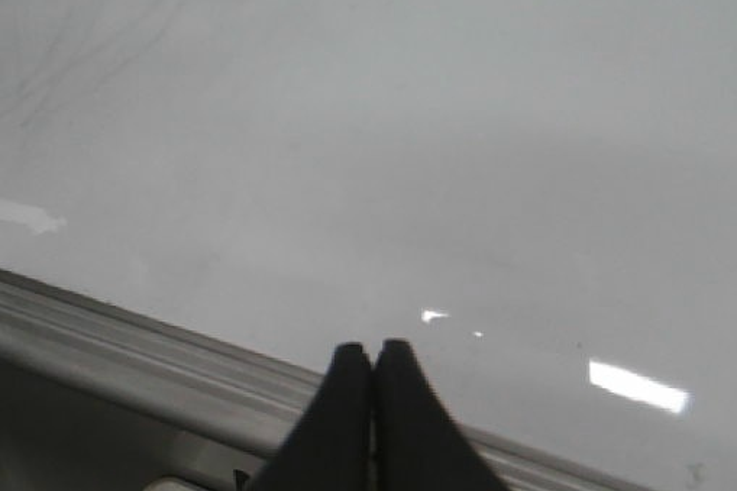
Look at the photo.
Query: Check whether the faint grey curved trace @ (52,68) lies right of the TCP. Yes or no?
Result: No
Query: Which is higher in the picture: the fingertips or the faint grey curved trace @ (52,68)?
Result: The faint grey curved trace @ (52,68)
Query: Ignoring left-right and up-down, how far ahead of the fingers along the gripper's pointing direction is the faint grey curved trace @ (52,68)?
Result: About 0.089 m
